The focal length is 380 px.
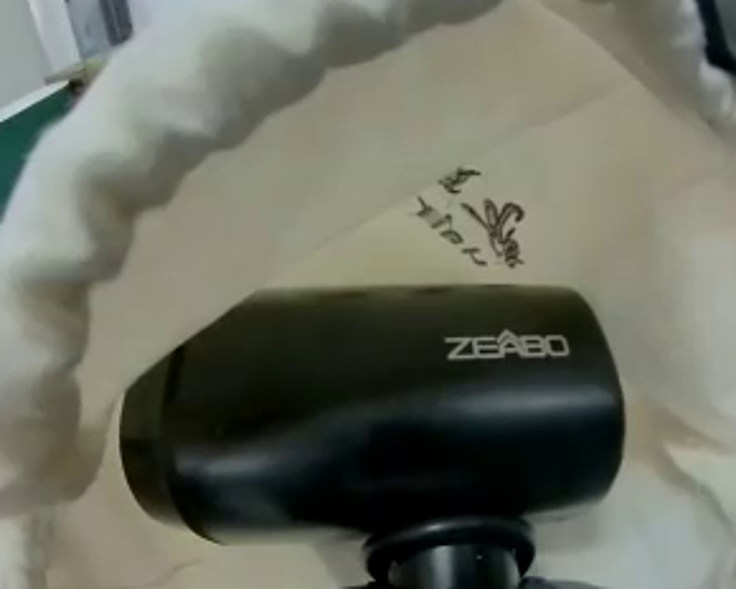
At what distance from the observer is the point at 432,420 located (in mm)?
77

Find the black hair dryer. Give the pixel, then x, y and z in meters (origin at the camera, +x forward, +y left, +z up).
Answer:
(374, 427), at (0.078, -0.001, -0.028)

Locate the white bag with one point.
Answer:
[394, 11]

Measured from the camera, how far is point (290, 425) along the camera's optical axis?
0.265 ft

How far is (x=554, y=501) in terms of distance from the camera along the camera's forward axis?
0.07 meters

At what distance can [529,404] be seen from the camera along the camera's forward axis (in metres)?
0.08
